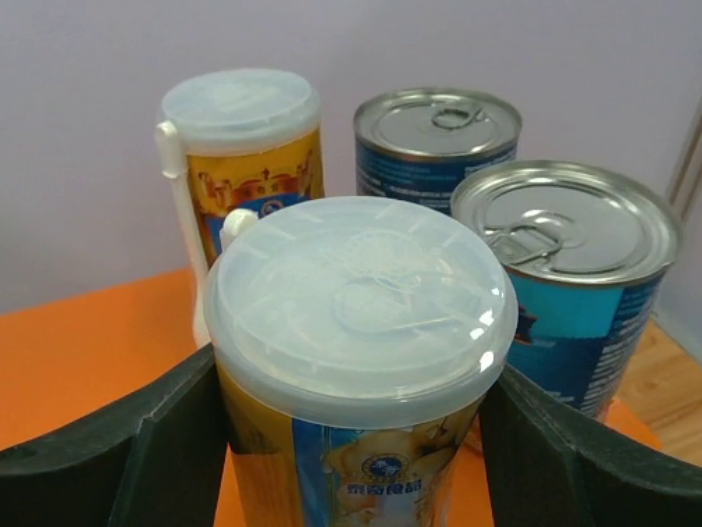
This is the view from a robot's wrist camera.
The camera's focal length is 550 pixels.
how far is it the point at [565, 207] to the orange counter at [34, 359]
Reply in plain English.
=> Around 11.6 inches, point to point.
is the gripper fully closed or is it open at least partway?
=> open partway
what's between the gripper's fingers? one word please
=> can
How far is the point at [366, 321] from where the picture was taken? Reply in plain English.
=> It's 4.2 inches away.
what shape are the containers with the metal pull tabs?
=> cylindrical
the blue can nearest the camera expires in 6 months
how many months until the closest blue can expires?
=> the closest blue can expires in 6 months.
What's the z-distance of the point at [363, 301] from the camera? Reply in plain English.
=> About 4.4 inches from the camera.
